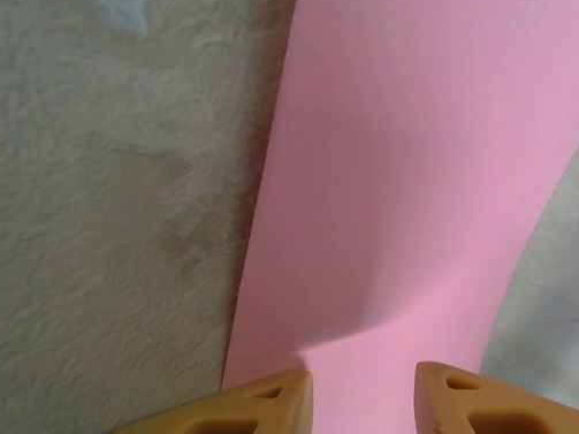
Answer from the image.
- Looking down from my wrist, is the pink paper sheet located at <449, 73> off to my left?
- nope
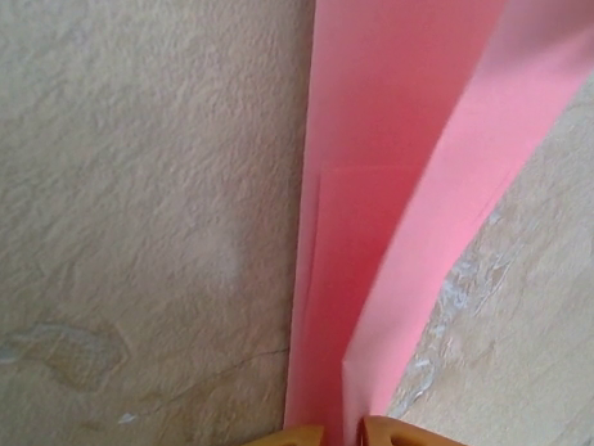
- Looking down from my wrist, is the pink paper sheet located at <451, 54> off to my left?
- nope
